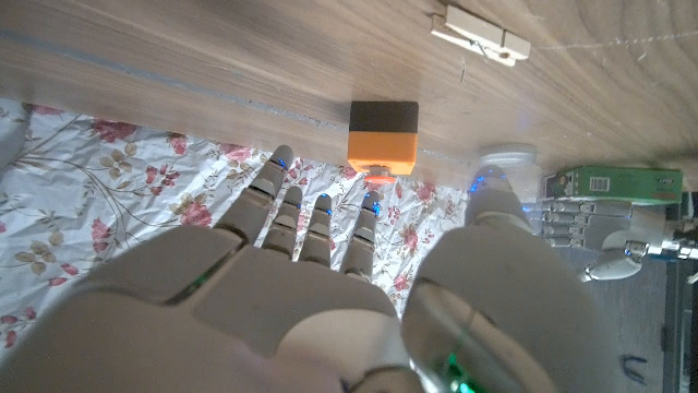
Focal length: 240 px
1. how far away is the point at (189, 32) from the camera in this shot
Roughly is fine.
The point at (189, 32) has a depth from the camera of 19cm.
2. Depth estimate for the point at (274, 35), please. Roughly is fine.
Measured from the camera, the point at (274, 35) is 18cm away.
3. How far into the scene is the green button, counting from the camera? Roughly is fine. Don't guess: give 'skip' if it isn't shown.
skip
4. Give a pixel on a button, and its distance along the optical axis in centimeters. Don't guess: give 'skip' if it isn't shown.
(382, 135), 27cm
